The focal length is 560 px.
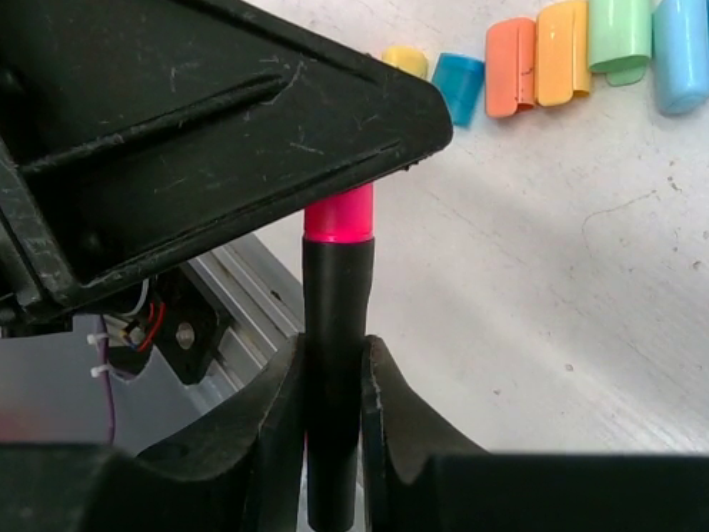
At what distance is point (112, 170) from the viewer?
0.107 meters

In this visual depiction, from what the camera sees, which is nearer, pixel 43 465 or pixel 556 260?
pixel 43 465

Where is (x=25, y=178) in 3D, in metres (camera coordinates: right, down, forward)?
(-0.054, -0.014, 0.093)

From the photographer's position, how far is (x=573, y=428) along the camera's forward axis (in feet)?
0.797

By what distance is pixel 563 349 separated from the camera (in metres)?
0.247

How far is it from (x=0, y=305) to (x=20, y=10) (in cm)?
5.3

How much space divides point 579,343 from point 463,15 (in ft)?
0.559

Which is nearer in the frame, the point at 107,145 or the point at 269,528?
the point at 269,528

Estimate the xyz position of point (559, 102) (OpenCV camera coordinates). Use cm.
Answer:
(8.6, -6.8, 23.4)

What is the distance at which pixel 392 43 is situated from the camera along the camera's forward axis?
1.016ft

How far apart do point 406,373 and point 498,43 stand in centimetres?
16.8

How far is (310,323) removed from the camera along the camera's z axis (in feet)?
0.431

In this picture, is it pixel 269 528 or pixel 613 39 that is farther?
pixel 613 39

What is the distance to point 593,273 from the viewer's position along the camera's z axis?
0.787ft

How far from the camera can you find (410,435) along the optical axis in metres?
0.083

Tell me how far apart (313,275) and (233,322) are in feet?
0.933

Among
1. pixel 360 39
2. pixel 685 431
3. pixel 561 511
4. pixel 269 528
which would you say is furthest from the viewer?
pixel 360 39

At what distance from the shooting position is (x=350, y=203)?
0.121 meters

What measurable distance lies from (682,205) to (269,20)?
18.6 centimetres

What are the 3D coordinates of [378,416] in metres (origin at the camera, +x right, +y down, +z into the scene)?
(0.004, 0.025, 0.091)

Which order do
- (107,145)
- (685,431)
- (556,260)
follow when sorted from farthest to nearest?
(556,260) → (685,431) → (107,145)

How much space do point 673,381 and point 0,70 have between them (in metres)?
0.238

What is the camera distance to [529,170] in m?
0.259
